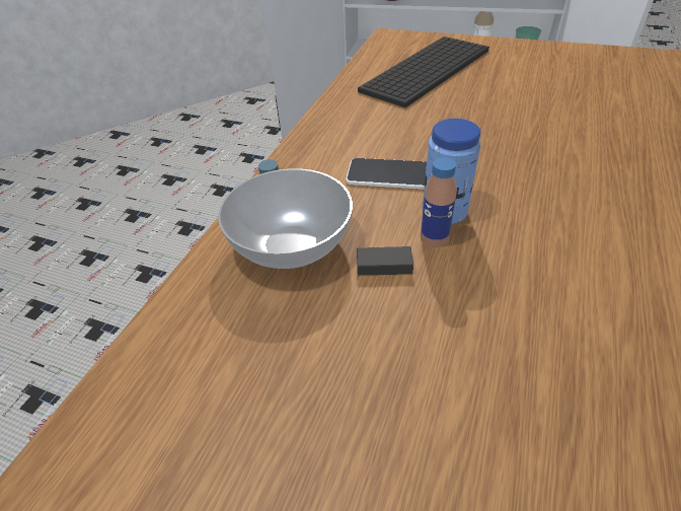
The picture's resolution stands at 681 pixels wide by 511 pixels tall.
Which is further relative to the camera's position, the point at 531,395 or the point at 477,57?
the point at 477,57

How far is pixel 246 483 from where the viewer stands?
18.45 inches

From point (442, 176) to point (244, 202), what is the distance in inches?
11.74

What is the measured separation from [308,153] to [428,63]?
43.6 centimetres

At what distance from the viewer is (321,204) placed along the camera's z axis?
737 millimetres

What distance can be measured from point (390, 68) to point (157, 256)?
1.316m

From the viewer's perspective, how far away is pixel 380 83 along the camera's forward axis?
3.462 feet

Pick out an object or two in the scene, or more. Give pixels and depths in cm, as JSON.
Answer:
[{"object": "block", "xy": [384, 261], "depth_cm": 65.4}, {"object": "phone", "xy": [387, 173], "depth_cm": 82.3}, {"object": "bottle", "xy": [439, 203], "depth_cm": 64.2}, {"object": "bowl", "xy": [286, 217], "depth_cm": 74.8}]

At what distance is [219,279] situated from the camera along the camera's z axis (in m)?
0.670

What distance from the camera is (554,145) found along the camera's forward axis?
2.878 feet

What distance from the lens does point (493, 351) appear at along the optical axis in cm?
56.8

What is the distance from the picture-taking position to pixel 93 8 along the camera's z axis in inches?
94.32

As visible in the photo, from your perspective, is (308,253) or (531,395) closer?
(531,395)

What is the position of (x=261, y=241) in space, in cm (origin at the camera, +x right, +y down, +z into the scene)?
(-12.0, -2.1, 71.5)

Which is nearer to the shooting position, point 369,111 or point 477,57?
point 369,111

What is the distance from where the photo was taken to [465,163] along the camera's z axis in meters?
0.651

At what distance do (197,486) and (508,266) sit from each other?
47.8cm

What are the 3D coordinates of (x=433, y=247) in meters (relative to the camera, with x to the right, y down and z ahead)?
(0.136, -0.011, 0.698)
